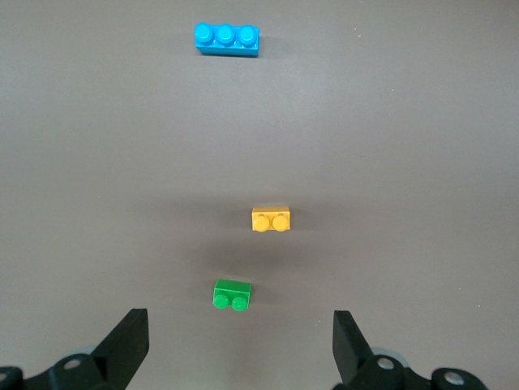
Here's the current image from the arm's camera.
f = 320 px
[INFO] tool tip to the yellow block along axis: 35.2 cm
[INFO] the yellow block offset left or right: 1.9 cm right
